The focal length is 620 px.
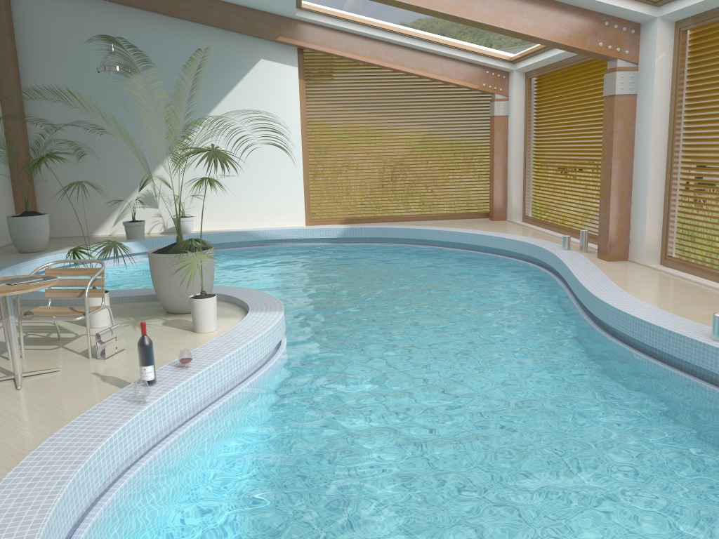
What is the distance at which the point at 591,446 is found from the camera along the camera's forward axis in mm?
3880

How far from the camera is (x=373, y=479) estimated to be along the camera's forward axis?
3.57 meters

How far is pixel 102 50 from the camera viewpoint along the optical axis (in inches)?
481

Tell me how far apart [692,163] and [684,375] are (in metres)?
3.85

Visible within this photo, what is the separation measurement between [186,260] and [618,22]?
6.19 m

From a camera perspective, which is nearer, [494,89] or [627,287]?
[627,287]

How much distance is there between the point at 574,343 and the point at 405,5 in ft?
15.0

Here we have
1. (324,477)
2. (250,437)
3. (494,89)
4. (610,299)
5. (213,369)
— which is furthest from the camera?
(494,89)

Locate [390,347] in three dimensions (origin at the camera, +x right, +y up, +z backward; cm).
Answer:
(30, -74, -592)

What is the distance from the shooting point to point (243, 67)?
41.1 ft

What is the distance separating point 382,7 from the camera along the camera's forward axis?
19832 millimetres

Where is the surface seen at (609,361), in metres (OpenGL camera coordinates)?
(2.16, -0.79, -5.38)

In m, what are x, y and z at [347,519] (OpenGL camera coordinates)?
(-0.06, -1.28, -3.20)

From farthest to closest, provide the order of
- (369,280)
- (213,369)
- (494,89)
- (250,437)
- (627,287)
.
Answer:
(494,89) > (369,280) > (627,287) > (213,369) > (250,437)

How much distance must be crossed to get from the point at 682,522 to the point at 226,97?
11472 mm

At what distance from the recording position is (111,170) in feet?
41.5

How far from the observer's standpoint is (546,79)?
12.2 metres

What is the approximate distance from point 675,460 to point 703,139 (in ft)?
17.0

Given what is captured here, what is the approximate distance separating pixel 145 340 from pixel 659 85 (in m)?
6.81

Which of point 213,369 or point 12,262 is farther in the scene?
point 12,262

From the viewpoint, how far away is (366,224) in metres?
13.4

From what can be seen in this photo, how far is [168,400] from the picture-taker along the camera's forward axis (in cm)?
408

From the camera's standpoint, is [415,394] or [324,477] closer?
[324,477]
